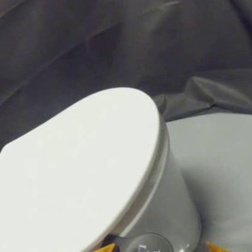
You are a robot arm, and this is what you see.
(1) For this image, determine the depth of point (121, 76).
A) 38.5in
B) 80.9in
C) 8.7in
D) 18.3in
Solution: A
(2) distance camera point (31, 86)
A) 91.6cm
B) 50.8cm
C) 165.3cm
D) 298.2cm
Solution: A
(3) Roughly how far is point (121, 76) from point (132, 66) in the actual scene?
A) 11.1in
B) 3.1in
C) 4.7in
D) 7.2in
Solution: B
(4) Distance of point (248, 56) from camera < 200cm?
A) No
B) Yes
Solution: B
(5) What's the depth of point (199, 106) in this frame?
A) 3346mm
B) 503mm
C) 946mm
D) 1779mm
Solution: C
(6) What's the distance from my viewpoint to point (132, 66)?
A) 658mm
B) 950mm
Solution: B
